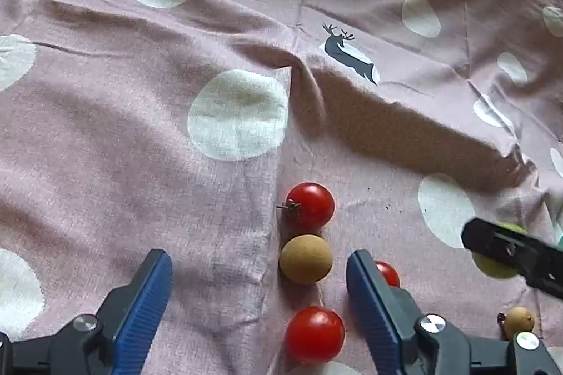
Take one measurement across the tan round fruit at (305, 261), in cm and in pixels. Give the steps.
Actual size ≈ 2.7 cm
Endpoints: (305, 234), (305, 285)
Size in the image = 285 - 234 = 51 px
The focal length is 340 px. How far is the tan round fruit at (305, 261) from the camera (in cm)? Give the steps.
Depth = focal length · actual size / size in the image = 340 · 2.7 / 51 = 18.0 cm
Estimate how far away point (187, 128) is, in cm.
20.5
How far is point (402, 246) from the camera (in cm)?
21.7
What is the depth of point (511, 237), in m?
0.138
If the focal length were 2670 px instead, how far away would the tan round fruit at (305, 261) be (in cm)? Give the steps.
Depth = focal length · actual size / size in the image = 2670 · 2.7 / 51 = 141.4 cm
